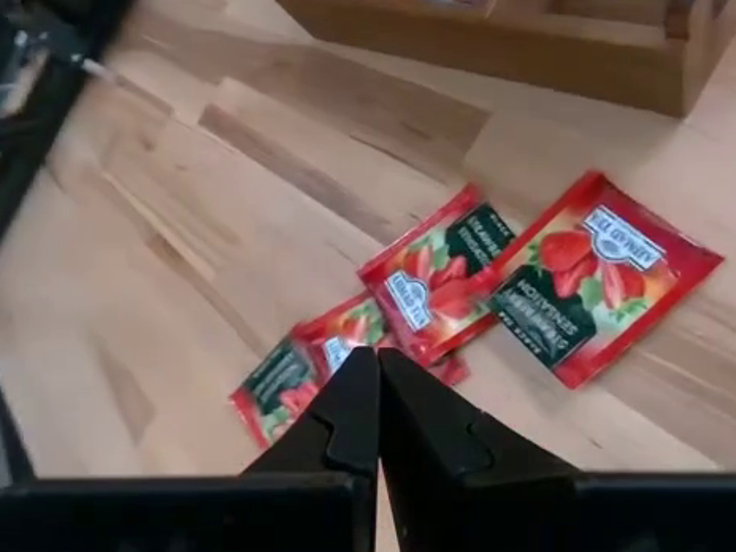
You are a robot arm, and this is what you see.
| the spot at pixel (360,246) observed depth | 294mm |
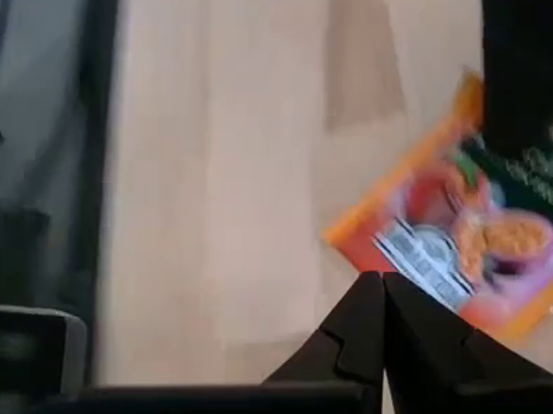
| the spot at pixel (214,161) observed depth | 189mm |
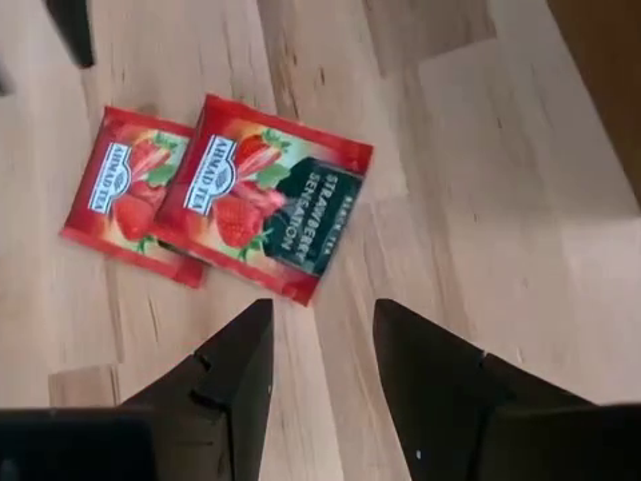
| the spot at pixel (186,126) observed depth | 188mm |
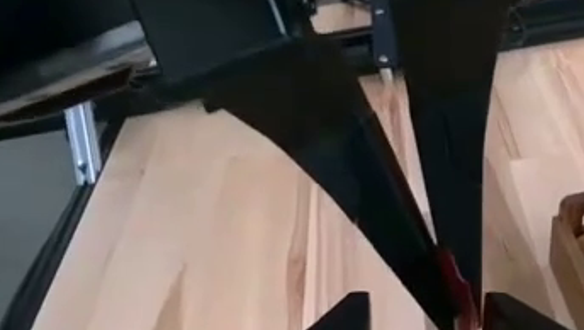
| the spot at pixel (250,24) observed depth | 101mm |
